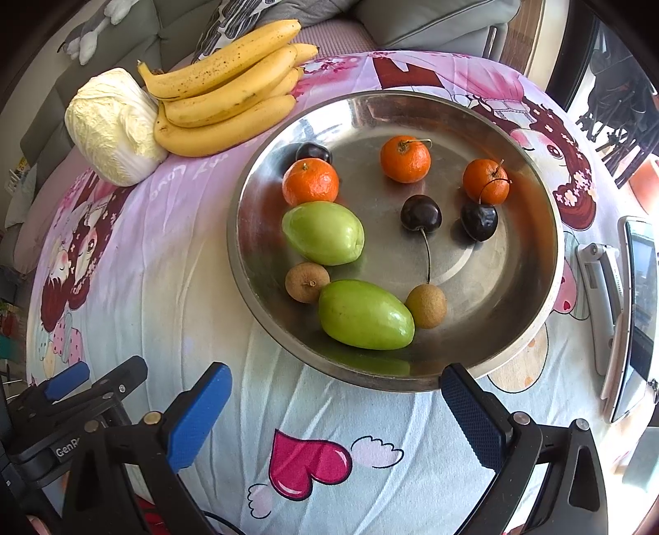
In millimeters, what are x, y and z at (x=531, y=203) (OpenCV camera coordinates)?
(148, -65, 139)

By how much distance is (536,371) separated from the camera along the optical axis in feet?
0.39

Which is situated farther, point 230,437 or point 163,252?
point 163,252

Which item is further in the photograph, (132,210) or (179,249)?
(132,210)

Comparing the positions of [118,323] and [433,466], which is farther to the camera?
[118,323]

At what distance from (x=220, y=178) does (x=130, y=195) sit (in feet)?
0.56

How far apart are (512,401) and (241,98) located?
0.34 meters

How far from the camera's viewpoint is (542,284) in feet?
0.39

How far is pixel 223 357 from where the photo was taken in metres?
0.16

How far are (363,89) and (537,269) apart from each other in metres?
0.26

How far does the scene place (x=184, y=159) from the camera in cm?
23.1

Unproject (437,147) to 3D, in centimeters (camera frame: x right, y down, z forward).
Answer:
(9.0, -12.5, 18.2)

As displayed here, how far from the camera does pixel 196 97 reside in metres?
0.18

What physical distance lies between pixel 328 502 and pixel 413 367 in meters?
0.10

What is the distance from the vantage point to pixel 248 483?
129 millimetres

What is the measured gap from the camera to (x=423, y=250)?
162 millimetres

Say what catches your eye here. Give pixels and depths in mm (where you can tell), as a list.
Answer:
- cabbage (113, 126)
- cloth (185, 288): 181 mm
- metal bowl (531, 313): 114 mm

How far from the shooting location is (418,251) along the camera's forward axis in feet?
0.53
